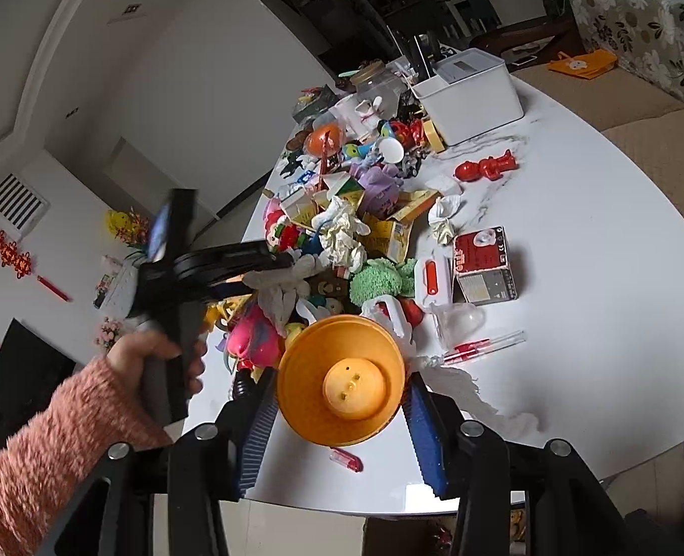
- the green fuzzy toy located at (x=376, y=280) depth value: 33.0 cm
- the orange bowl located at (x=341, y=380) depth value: 11.6 cm
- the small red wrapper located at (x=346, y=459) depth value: 26.8 cm
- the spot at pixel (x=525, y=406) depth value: 20.3 cm
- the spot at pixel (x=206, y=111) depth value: 297.8 cm
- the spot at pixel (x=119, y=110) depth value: 274.5 cm
